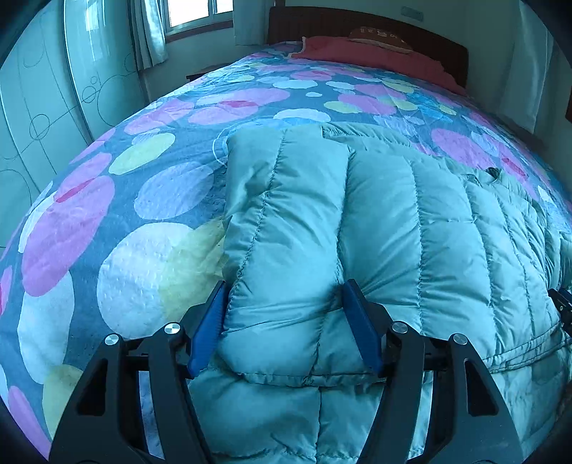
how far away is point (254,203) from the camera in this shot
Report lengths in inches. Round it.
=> 5 inches
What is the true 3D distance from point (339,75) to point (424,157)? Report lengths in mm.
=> 570 millimetres
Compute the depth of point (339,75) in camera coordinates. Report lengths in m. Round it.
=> 0.56 metres
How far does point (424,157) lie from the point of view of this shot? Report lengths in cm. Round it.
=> 18 centimetres
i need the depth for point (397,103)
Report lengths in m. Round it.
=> 0.38 metres
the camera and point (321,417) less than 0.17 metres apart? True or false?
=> True
